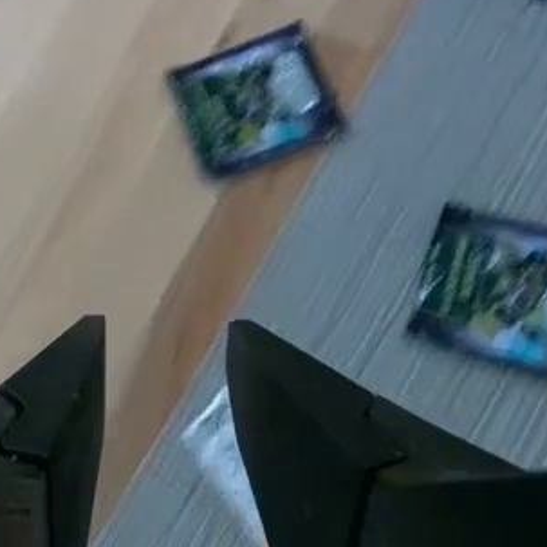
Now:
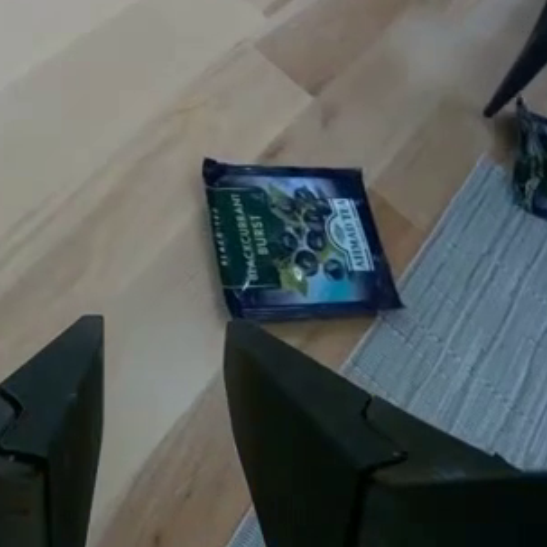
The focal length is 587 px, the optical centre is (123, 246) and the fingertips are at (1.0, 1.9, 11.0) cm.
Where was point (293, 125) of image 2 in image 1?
[241, 5]
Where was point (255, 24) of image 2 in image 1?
out of view
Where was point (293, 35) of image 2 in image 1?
out of view
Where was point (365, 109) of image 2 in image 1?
out of view
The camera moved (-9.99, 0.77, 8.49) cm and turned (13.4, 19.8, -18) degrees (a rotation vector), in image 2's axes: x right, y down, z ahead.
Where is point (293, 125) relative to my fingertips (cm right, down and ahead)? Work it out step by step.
Match in image 1: (241, 5)
Lens distortion: small
Without the rotation = (241, 5) rotated by (-13.4, -19.8, 18) degrees = (80, 170)
Parallax in x = 80 - 293 = -213 px
Pixels from centre = 80 - 123 = -43 px
Depth = (focal length * move right - pixels from centre * move ahead) / parallax = (587 * (-9.99) - (-43) * 8.49) / (-213) = (-5864.13 - (-365.07)) / (-213) = -5499.06 / (-213) = 25.8 cm
Right of the camera = (x - centre x) * depth / focal length = (293 - 123) * 25.8 / 587 = 7.5 cm
Down from the camera = (y - centre y) * depth / focal length = (125 - 246) * 25.8 / 587 = -5.3 cm
From the fingertips = (right, down, depth) - fingertips = (7.5, -5.3, 25.8) - (1.0, 1.9, 11.0) = (6.5, -7.2, 14.8) cm
If I closed now, would that point be between the fingertips? no
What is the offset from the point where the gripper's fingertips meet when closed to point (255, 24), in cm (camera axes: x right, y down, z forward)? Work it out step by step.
Match in image 1: out of view, so can't triangulate
Estimated depth ~ 28.0 cm
Right of the camera ~ 6.4 cm
Down from the camera ~ -10.7 cm
From the fingertips = (right, down, depth) - fingertips = (6.4, -10.7, 28.0) - (1.0, 1.9, 11.0) = (5.4, -12.6, 17.0) cm
If I closed now, would that point be between the fingertips? no
